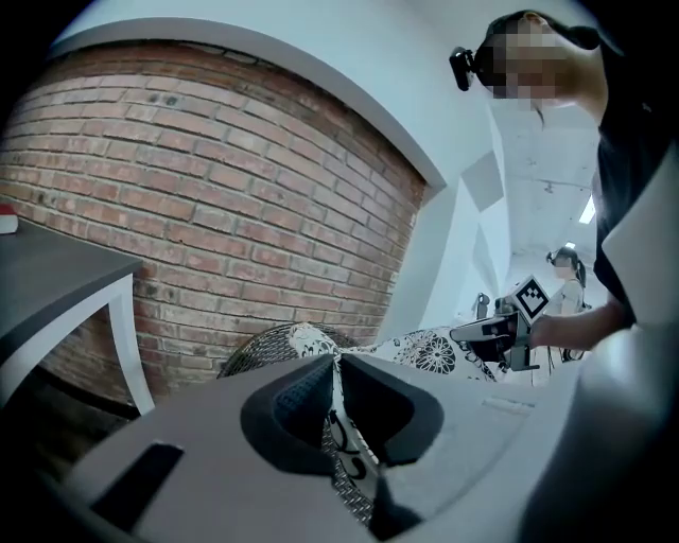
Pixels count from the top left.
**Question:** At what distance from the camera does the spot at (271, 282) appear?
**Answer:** I'd estimate 47.9 cm.

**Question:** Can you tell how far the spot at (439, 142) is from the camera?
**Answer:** Looks like 53.6 cm.

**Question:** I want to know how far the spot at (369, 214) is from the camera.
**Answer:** It's roughly 61.6 cm from the lens.

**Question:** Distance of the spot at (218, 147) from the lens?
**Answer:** Its depth is about 30.7 cm.

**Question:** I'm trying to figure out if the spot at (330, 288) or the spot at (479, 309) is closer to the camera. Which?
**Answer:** Should be the spot at (330, 288).

